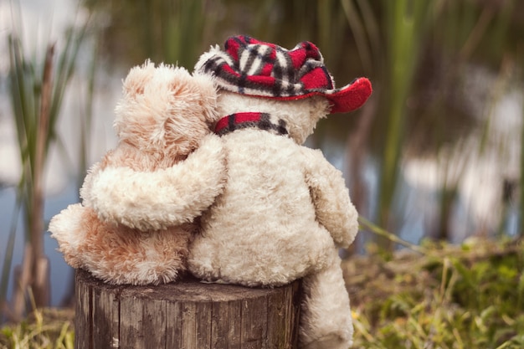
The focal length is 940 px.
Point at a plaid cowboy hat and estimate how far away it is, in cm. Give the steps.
Location: (280, 74)
Edges: (203, 55), (371, 92)
Apparent size = sqrt((371 - 203)^2 + (92 - 55)^2) = 172 px
True size: about 18.0 cm
Depth = focal length * true size / apparent size = 940 * 18.0 / 172 = 98.4 cm
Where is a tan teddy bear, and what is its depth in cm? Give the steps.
Location: (158, 150)
Edges: (106, 280), (190, 74)
Apparent size = sqrt((190 - 106)^2 + (280 - 74)^2) = 222 px
True size: about 22.6 cm
Depth = focal length * true size / apparent size = 940 * 22.6 / 222 = 95.7 cm
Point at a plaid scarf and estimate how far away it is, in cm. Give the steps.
Location: (249, 123)
Edges: (217, 122), (285, 125)
Apparent size = sqrt((285 - 217)^2 + (125 - 122)^2) = 68 px
True size: about 7.1 cm
Depth = focal length * true size / apparent size = 940 * 7.1 / 68 = 98.1 cm
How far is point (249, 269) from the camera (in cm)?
97.0
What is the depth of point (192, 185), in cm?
93.1
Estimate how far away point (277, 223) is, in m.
0.965
